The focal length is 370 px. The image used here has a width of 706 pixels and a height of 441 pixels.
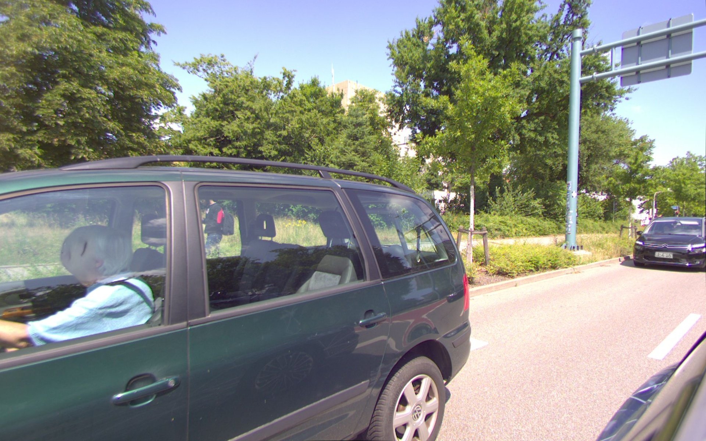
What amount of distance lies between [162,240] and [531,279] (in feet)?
28.1

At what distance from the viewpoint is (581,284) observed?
8307mm

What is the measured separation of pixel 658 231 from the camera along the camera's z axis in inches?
459

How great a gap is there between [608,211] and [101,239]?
44130 millimetres

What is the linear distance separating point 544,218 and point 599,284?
17419mm

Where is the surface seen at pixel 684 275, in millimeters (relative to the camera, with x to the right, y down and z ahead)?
(8991, 1519, 9757)

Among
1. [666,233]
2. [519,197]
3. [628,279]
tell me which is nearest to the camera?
[628,279]

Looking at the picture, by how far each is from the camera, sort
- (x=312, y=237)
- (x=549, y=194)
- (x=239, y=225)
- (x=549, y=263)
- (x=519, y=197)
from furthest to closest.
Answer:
(x=549, y=194) → (x=519, y=197) → (x=549, y=263) → (x=312, y=237) → (x=239, y=225)

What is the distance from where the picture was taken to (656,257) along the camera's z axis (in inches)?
443

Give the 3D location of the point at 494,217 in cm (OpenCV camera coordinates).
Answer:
(878, 4, 2188)

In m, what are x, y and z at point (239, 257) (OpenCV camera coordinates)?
(-0.94, 0.34, 3.16)

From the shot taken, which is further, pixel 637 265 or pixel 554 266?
pixel 637 265

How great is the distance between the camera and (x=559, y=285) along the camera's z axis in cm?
816

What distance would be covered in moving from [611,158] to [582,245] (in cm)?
2886

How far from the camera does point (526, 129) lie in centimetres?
2273

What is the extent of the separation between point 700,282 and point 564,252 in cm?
304

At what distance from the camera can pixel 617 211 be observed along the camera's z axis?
35946 millimetres

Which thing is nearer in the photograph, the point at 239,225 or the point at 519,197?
the point at 239,225

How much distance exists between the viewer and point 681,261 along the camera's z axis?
10.8m

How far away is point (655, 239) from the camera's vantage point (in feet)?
36.7

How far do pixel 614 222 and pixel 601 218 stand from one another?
2.04 meters

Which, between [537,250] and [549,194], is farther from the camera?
[549,194]

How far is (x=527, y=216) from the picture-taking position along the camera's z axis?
23165mm
